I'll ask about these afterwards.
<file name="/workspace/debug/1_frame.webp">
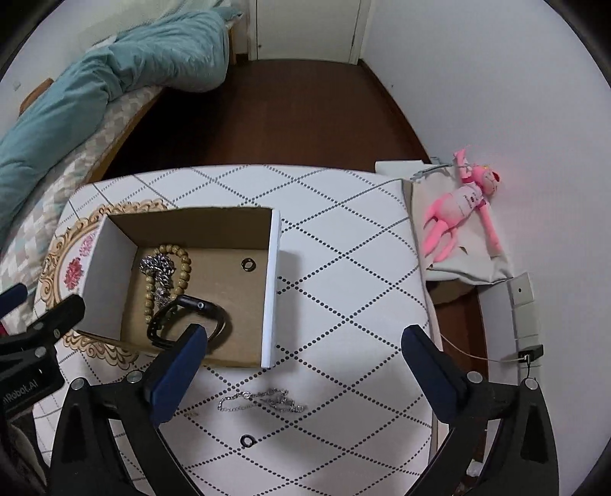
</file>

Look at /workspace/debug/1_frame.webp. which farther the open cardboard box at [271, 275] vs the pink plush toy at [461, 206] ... The pink plush toy.
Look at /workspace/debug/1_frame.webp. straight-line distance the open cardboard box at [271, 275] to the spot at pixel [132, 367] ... 18.9 cm.
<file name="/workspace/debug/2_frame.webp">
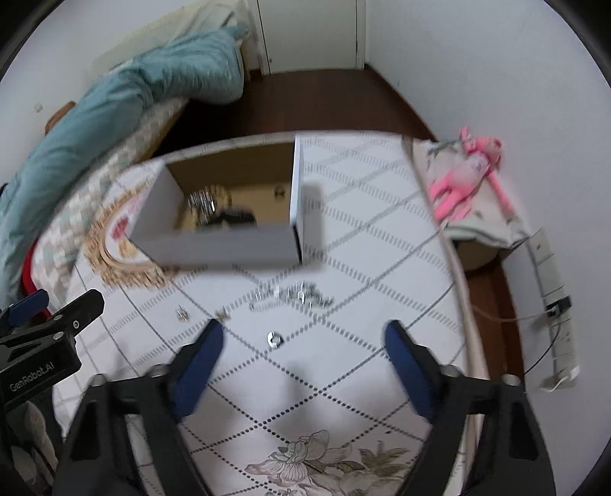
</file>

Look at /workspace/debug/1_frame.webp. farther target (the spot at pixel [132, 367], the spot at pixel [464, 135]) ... The spot at pixel [464, 135].
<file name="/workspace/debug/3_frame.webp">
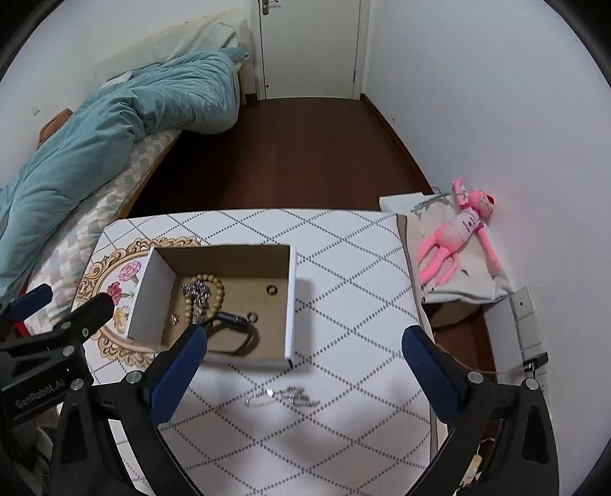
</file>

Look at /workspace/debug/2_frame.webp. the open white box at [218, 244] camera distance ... 20.6 cm.
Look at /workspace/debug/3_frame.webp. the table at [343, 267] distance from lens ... 31.5 cm.
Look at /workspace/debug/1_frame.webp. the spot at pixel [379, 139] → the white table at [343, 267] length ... 102.5 cm.
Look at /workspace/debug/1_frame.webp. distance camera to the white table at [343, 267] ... 24.1 cm.
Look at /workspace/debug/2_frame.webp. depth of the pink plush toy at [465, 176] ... 54.5 cm.
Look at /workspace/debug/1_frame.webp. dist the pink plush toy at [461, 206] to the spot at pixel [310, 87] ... 120.8 cm.
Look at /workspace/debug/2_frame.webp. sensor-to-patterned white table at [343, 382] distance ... 18.5 cm.
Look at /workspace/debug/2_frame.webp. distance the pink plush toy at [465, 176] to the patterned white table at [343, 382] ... 67.4 cm.
